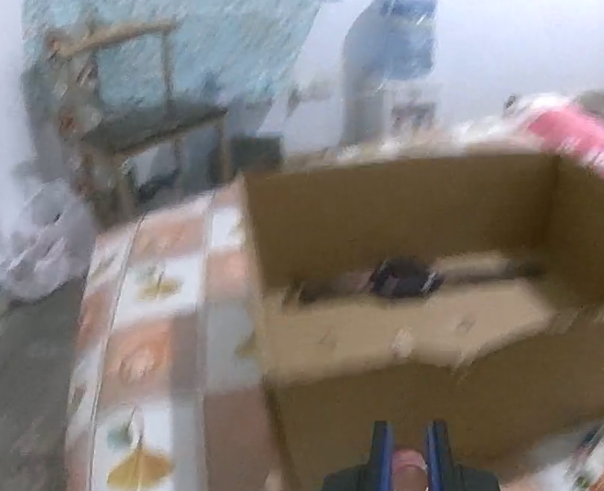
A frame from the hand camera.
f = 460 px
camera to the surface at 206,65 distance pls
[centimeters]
181.1 cm
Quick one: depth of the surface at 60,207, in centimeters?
156.7 cm
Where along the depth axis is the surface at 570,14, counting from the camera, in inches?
74.9 in
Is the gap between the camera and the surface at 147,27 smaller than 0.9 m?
no
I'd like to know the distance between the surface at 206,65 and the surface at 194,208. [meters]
1.436 m
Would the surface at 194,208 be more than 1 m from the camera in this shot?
no
